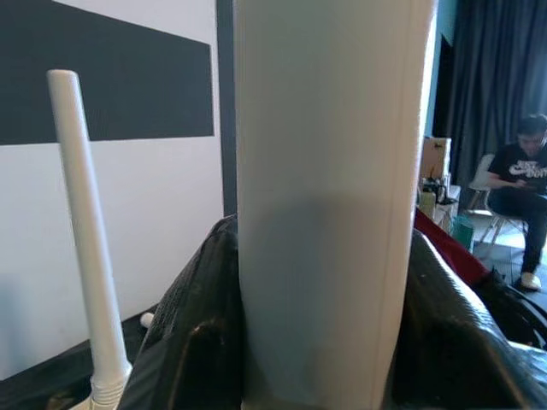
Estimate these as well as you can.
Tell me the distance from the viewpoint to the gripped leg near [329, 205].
55 mm

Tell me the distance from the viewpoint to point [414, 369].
58 mm

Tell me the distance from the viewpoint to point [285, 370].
61 mm

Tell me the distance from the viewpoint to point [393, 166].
56 mm

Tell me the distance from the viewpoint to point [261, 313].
61 mm

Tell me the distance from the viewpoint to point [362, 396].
61 mm

